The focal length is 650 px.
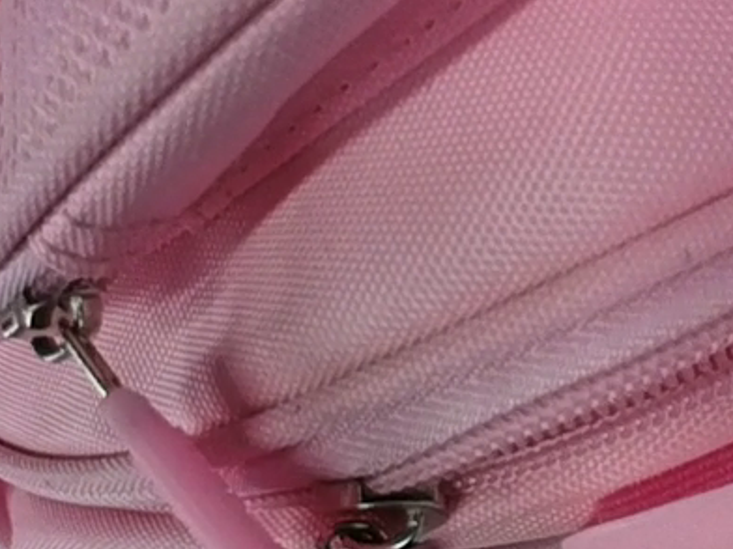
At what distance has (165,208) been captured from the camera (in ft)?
0.214

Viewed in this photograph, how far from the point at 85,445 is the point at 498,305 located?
0.199 ft

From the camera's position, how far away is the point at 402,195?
0.064 metres

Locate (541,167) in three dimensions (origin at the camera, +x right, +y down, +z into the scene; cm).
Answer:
(1.7, -1.0, 5.9)

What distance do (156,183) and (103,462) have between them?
0.044m

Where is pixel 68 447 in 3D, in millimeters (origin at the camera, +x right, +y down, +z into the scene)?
(-43, 25, 85)

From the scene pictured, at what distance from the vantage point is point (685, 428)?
0.065 m

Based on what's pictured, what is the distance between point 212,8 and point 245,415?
4.6cm

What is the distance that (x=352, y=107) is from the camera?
0.214 feet

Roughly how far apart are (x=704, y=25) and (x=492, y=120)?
0.024 meters

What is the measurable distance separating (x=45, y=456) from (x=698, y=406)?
0.090 meters

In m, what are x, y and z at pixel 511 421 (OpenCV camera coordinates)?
(0.015, 0.016, 0.066)

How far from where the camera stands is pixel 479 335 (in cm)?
6.4

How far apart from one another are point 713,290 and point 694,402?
1.4 cm

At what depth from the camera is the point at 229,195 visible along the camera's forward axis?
2.76 inches

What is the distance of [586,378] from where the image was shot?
0.063 metres

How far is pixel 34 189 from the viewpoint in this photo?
62 millimetres

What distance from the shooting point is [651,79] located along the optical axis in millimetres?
55
